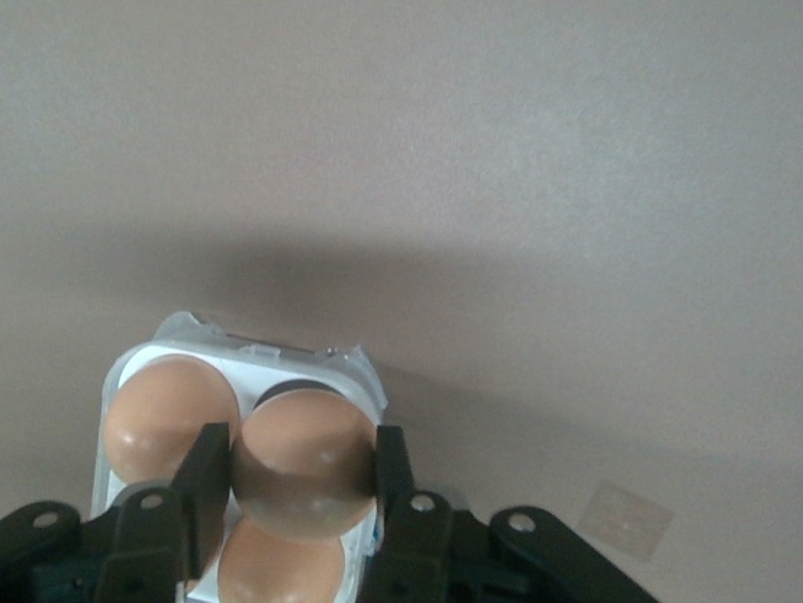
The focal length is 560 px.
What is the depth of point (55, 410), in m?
0.24
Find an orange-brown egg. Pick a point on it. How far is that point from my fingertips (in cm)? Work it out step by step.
Where the fingertips would meet: at (305, 461), depth ≈ 16.4 cm
Orange-brown egg: at (263, 567), depth ≈ 16.6 cm
Forward = object depth - fingertip depth = 16.6 - 16.4 = 0.2 cm
Right of the fingertips ≈ -1.3 cm
Down from the fingertips ≈ 3.2 cm
Distance = √(forward² + right² + down²) = √(0.2² + (-1.3)² + 3.2²) = 3.5 cm
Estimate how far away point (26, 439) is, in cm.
24.6
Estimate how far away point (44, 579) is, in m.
0.10
